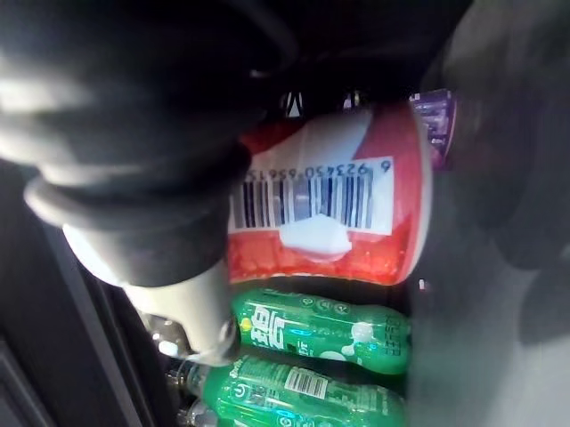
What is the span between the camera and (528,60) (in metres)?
0.103

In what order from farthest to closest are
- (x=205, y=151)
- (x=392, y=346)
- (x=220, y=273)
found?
1. (x=392, y=346)
2. (x=220, y=273)
3. (x=205, y=151)

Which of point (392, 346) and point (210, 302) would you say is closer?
point (210, 302)

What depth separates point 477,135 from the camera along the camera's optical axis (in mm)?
145

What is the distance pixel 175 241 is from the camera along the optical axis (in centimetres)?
6.5

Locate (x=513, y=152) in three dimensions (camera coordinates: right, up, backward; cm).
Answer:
(10.0, 3.0, -11.3)

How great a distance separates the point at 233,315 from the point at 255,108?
72 millimetres

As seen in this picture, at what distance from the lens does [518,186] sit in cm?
10.9

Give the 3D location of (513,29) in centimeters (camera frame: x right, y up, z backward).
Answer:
(10.1, 8.3, -11.2)

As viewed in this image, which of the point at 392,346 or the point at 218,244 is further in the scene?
the point at 392,346

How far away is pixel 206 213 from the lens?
6.5 centimetres

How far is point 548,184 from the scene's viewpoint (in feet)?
0.302

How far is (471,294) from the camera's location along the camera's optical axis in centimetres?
14.7

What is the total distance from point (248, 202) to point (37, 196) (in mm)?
56

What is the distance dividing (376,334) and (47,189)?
0.282 meters

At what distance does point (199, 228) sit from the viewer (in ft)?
0.217

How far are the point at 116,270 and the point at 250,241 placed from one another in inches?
1.72

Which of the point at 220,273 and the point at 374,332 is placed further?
the point at 374,332

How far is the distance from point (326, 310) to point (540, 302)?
0.717 ft

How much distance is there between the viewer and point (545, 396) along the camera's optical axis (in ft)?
0.288

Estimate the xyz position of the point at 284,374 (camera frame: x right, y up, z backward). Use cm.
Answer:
(0.7, -14.9, -26.5)

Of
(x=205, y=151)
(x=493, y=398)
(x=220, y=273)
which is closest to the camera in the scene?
(x=205, y=151)

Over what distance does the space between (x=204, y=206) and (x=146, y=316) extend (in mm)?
47
